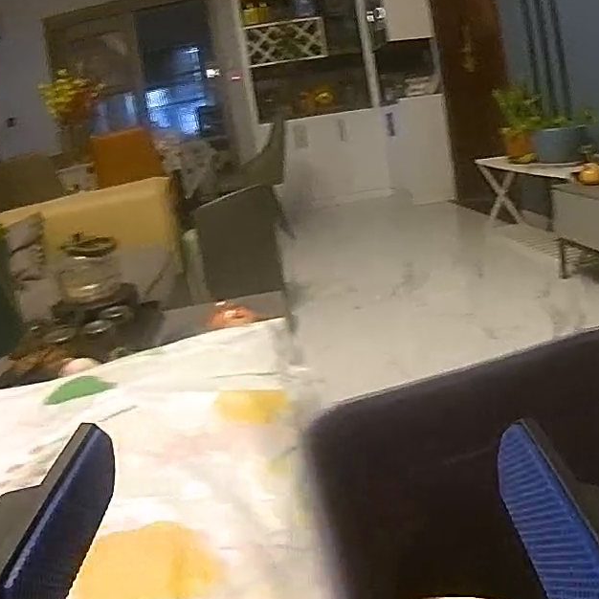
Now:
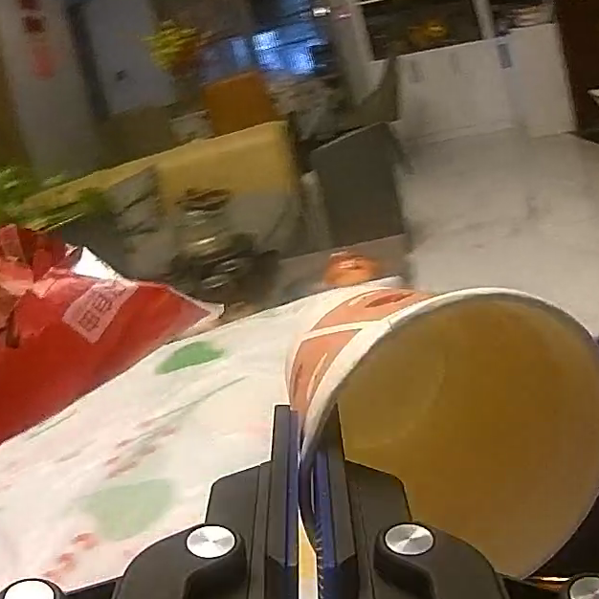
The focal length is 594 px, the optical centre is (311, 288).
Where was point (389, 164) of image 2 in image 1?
[271, 226]
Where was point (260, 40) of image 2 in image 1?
[150, 98]
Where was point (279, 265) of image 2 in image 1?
[161, 315]
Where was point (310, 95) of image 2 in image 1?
[195, 154]
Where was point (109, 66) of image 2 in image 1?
[1, 111]
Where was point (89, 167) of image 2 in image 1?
out of view
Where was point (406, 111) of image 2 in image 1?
[289, 175]
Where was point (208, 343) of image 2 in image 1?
[96, 377]
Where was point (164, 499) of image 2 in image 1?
hidden
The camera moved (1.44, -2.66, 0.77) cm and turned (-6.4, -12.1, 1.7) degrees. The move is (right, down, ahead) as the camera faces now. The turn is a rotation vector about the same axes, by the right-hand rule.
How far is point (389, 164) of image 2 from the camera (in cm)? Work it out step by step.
Match in image 1: (271, 226)
Lens distortion: small
Without the rotation = (271, 226) rotated by (6.4, 12.1, -1.7) degrees = (395, 156)
Parallax in y = 156 − 164 = -8 px, too small to triangulate
Depth ≈ 226.0 cm
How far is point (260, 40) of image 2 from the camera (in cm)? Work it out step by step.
Match in image 1: (150, 98)
Lens distortion: too large to triangulate
Depth ≈ 468.8 cm
